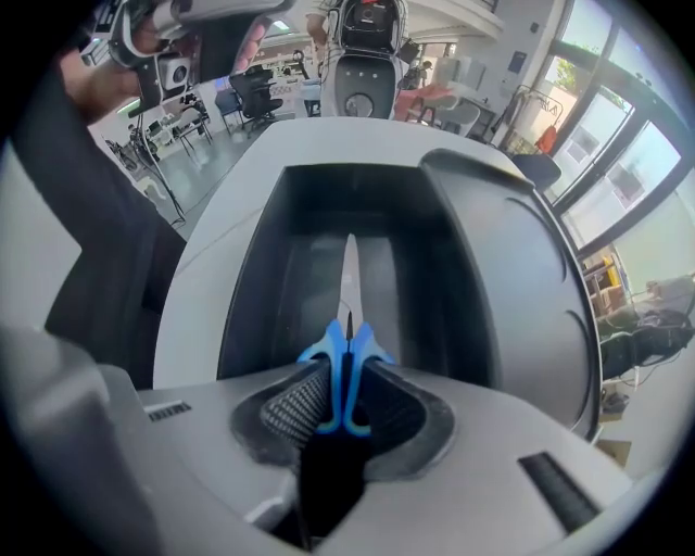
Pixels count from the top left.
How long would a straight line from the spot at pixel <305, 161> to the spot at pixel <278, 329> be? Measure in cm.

24.8

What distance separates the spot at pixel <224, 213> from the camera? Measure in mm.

180

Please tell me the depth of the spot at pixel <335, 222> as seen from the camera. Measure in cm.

16.9

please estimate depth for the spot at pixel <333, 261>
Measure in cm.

15.3

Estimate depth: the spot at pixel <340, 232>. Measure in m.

0.164

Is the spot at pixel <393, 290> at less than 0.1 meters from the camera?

No.

